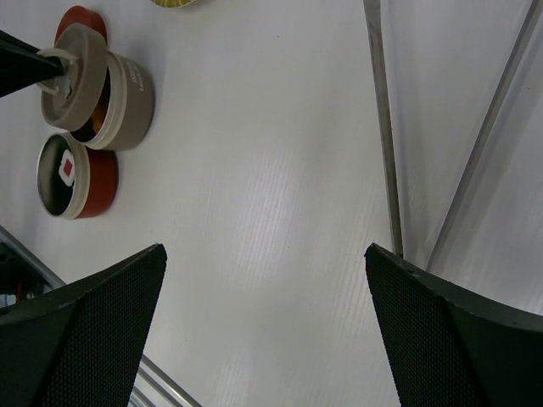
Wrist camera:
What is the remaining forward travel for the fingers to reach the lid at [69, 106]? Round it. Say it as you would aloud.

Nine inches.

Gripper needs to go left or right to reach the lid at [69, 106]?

Left.

